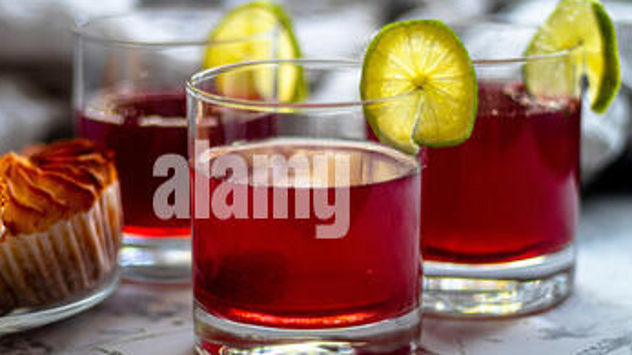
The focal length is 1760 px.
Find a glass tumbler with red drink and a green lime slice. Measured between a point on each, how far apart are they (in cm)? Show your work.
Glass tumbler with red drink: at (301, 228), depth ≈ 59.9 cm
Green lime slice: at (419, 86), depth ≈ 61.2 cm
Offset in the image plane ≈ 6.4 cm
Depth offset = 61.2 − 59.9 = 1.3 cm
Total distance = √(offset in the image plane² + depth offset²) = √(6.4² + 1.3²) = 6.5 cm
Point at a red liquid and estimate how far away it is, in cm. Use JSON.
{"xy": [305, 259], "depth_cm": 60.0}
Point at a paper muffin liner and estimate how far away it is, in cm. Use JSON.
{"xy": [55, 259], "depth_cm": 65.5}
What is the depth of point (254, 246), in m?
0.606
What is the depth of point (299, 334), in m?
0.600
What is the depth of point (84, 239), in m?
0.662
